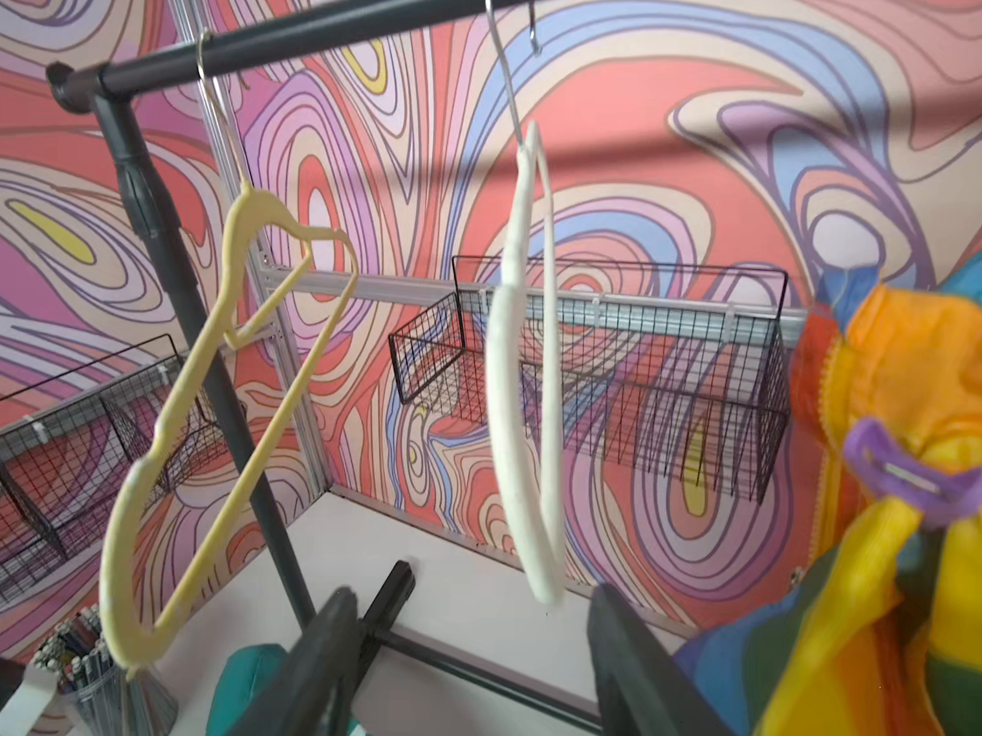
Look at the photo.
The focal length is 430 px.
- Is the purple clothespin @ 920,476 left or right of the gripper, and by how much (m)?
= right 0.116
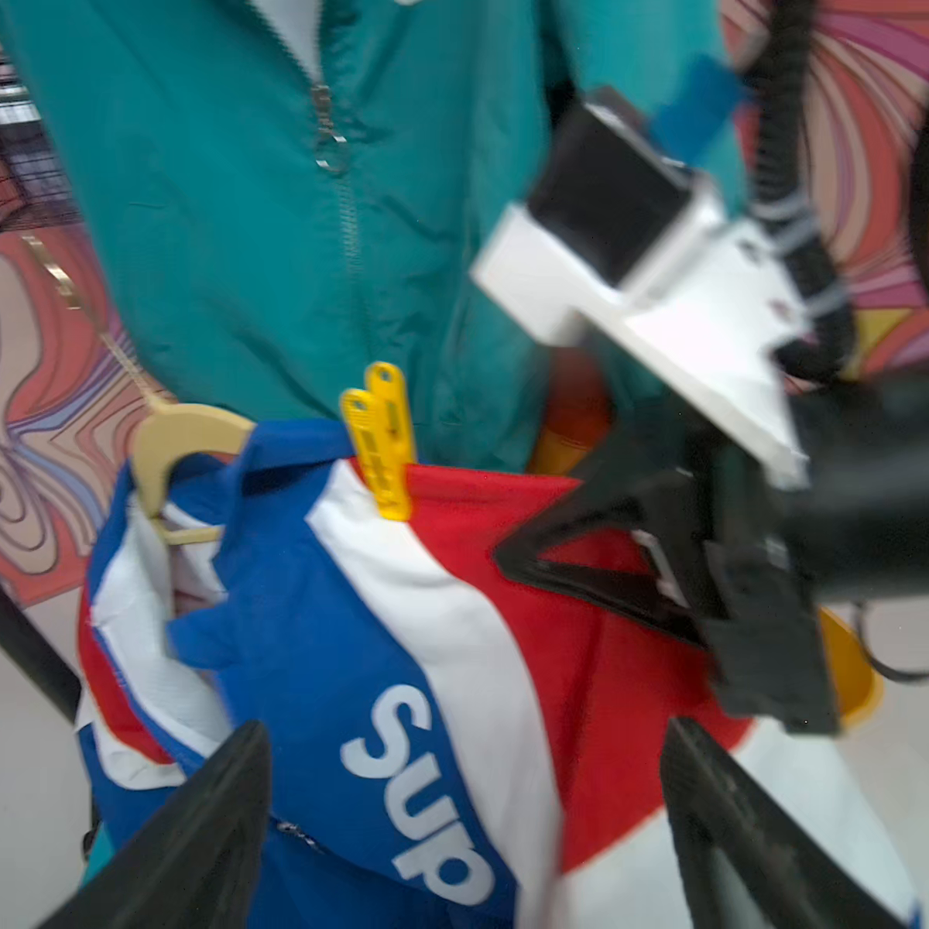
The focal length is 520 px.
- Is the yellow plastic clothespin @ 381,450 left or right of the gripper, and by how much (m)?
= left 0.031
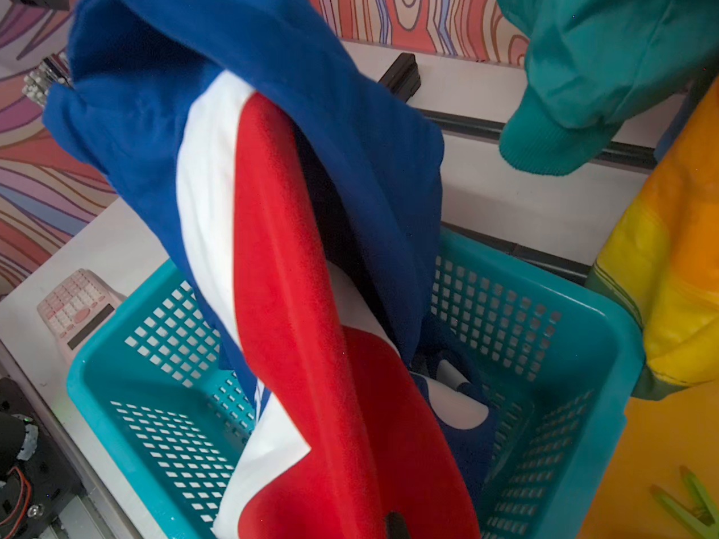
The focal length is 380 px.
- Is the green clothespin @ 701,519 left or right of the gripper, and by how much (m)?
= right 0.219
